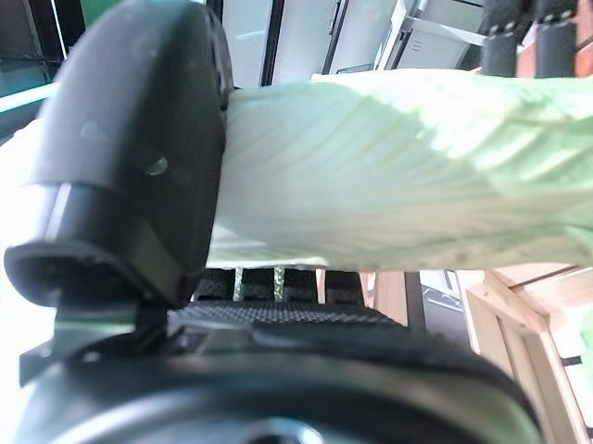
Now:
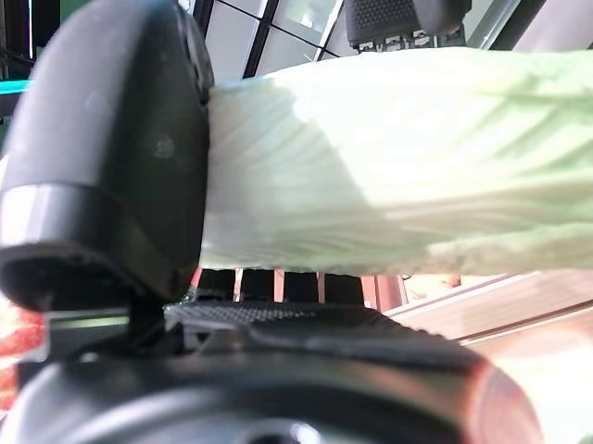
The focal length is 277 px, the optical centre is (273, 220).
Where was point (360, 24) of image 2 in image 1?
out of view
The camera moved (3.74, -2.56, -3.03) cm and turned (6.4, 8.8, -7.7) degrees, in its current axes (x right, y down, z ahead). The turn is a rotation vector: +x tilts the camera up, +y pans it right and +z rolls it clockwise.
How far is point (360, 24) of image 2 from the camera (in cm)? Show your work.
Match in image 1: out of view, so can't triangulate
Depth: about 22.7 cm
